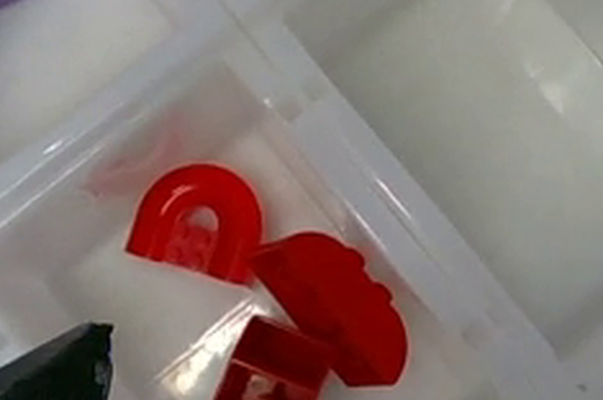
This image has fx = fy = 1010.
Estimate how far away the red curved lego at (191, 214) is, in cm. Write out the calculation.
Actual span ≈ 4.7 cm
Edge pixels: (141, 200), (260, 234)
Span in the image = √((260 - 141)² + (234 - 200)²) = 124 px
Depth = focal length · actual span / span in the image = 1010 · 4.7 / 124 = 38.3 cm
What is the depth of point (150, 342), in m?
0.372
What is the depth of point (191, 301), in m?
0.375
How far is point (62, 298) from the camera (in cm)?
37.0
